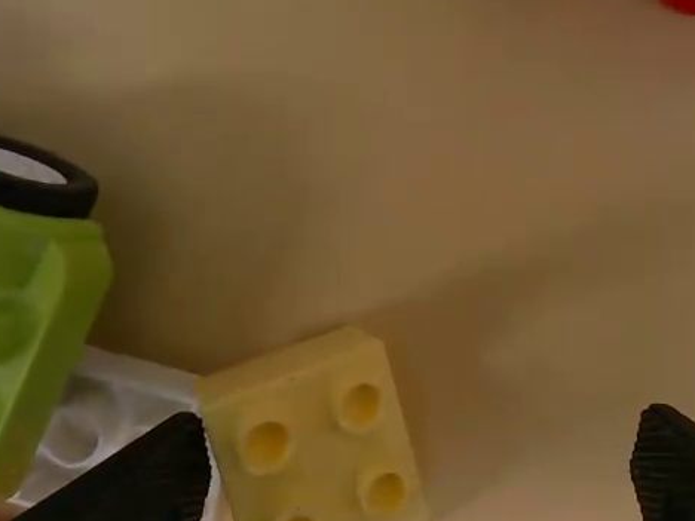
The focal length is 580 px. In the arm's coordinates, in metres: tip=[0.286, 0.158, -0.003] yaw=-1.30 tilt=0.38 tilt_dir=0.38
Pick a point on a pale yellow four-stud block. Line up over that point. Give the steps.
Pale yellow four-stud block: pixel (320, 449)
Where the gripper would land: (428, 385)
Gap right in the image: about -0.018 m
Gap up in the image: about -0.003 m
Image right, in the arm's axes = (cos(yaw), sin(yaw)) = (cos(-1.30), sin(-1.30)) = (0.267, -0.964)
Image up, in the arm's axes = (-sin(yaw), cos(yaw)) = (0.964, 0.267)
Move = gap right * image right + gap up * image up = -0.018 * (0.267, -0.964) + (-0.003) * (0.964, 0.267) = (-0.008, 0.017) m
New position = tip + move = (0.286, 0.158) + (-0.008, 0.017) = (0.278, 0.175) m
Distance to move = sqrt((-0.008)^2 + 0.017^2) = 0.019 m
Lined up already (within 0.02 m)? 0.019 < 0.02, so yes
